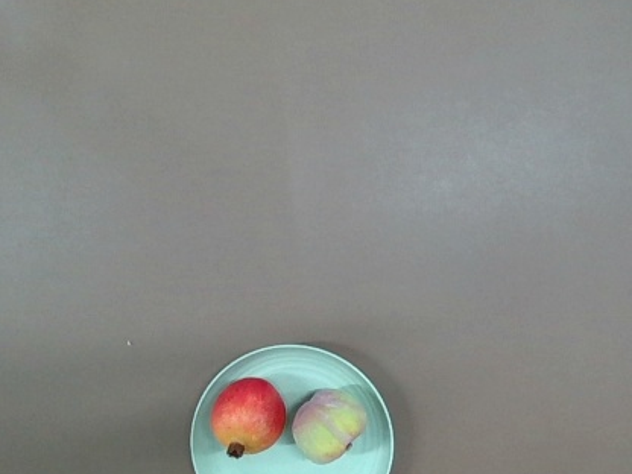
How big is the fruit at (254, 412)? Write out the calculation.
Physical span ≈ 7.6 cm
Endpoints: (214, 433), (282, 399)
Span in the image = √((282 − 214)² + (433 − 399)²) = 76 px
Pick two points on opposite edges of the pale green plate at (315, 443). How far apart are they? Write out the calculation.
Physical span ≈ 22.4 cm
Endpoints: (190, 443), (392, 443)
Span in the image = 392 − 190 = 202 px
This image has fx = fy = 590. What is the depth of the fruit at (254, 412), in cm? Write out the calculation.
Depth = focal length × physical span / span in the image = 590 × 7.6 / 76 = 59.0 cm
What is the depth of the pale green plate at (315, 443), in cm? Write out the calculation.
Depth = focal length × physical span / span in the image = 590 × 22.4 / 202 = 65.4 cm
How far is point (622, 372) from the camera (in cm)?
66.8
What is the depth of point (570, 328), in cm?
66.4
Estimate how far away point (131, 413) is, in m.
0.671
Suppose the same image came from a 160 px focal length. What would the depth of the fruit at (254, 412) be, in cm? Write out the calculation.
Depth = focal length × physical span / span in the image = 160 × 7.6 / 76 = 16.0 cm
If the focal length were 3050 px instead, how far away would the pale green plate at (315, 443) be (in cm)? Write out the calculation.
Depth = focal length × physical span / span in the image = 3050 × 22.4 / 202 = 338.2 cm
